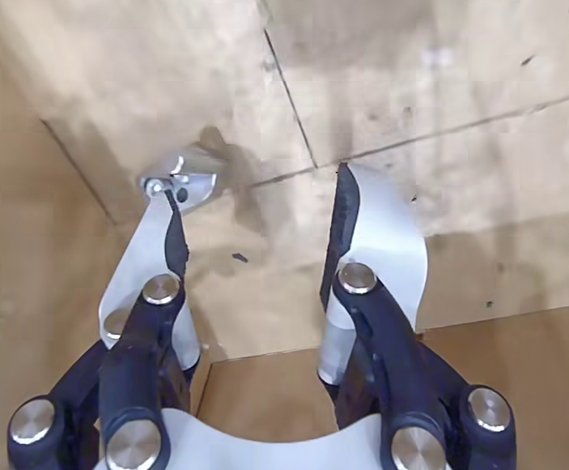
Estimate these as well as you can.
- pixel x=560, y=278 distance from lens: 18.7 cm
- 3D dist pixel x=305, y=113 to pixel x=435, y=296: 11.7 cm
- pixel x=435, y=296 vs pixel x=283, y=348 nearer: pixel x=435, y=296
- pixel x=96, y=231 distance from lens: 18.9 cm
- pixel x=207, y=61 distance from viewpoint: 14.5 cm
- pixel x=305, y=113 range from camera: 15.2 cm
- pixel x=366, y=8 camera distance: 12.7 cm
